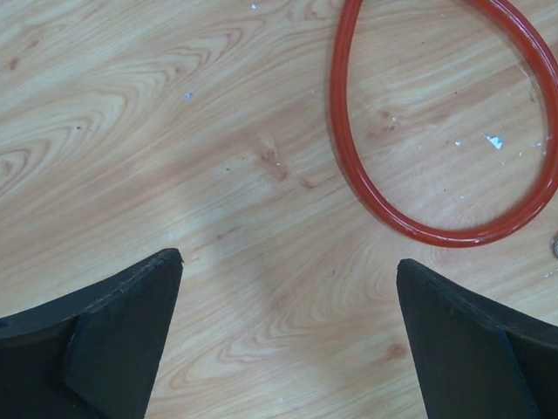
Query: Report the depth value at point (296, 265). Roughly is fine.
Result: About 0.28 meters.
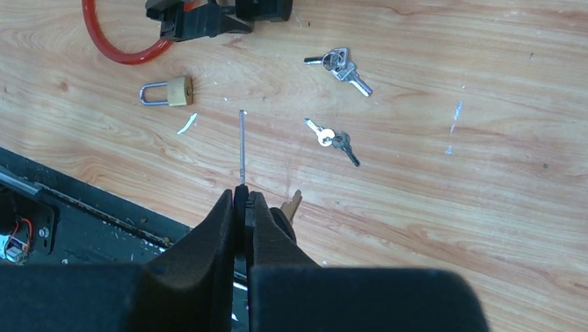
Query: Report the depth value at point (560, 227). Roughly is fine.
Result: About 0.29 meters.
